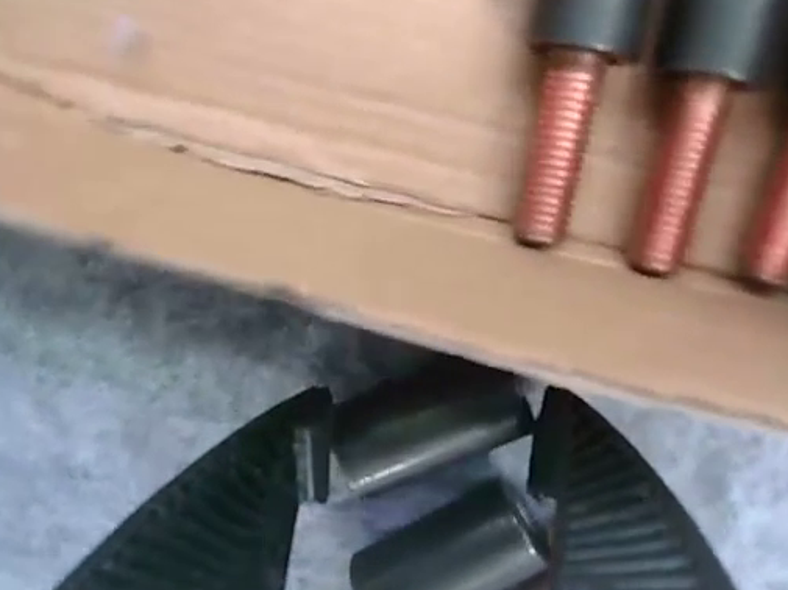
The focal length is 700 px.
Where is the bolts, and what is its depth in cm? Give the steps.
Position in the image: (679, 192)
Opposite edges: (649, 273), (706, 77)
Apparent size = √((706 - 649)² + (273 - 77)²) = 204 px
True size ≈ 3.3 cm
Depth = focal length × true size / apparent size = 700 × 3.3 / 204 = 11.3 cm
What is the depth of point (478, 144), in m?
0.127
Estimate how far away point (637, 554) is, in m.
0.086
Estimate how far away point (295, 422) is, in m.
0.113
